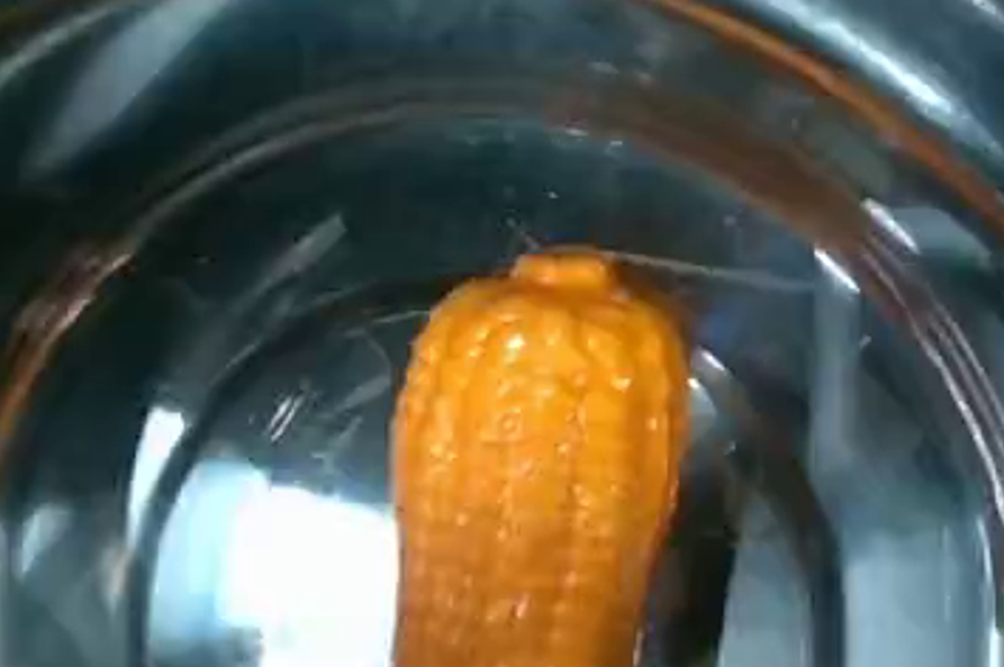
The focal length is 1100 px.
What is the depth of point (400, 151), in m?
0.22
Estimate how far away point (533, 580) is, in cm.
17.4
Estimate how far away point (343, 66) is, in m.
0.21
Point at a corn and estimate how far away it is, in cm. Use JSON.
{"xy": [518, 580], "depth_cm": 17.4}
